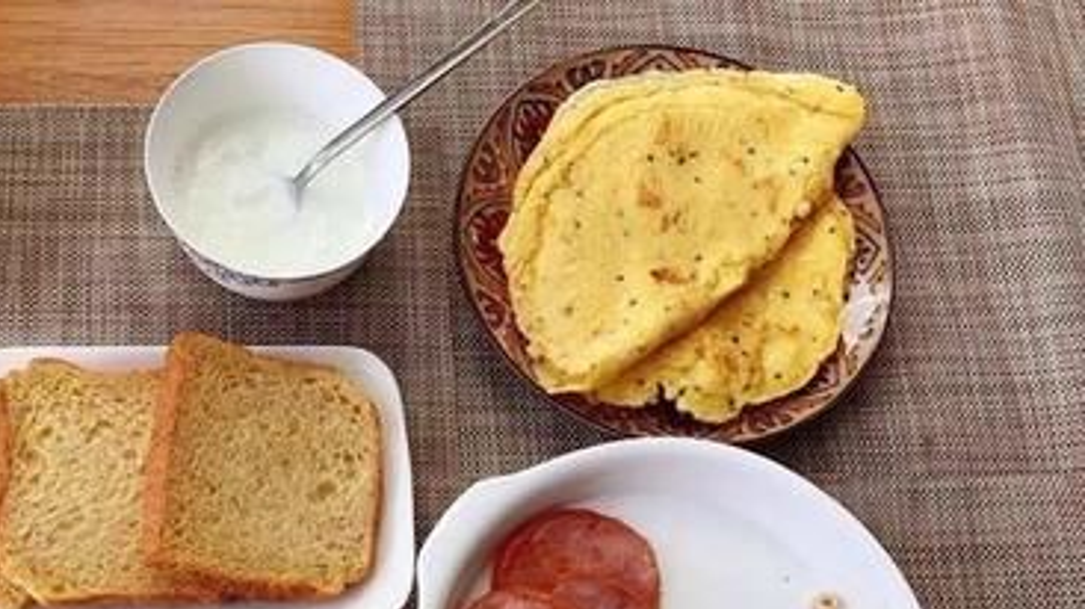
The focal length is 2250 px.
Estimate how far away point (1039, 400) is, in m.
1.044
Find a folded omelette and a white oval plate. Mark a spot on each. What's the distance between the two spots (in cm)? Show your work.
Folded omelette: at (663, 208), depth: about 99.9 cm
White oval plate: at (708, 592), depth: about 97.4 cm
Gap across the image: about 17.1 cm
Depth gap = 99.9 - 97.4 = 2.5 cm
Total distance = sqrt(gap across the image^2 + depth gap^2) = sqrt(17.1^2 + 2.5^2) = 17.3 cm
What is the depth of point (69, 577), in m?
0.934
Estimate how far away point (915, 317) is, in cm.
105.3
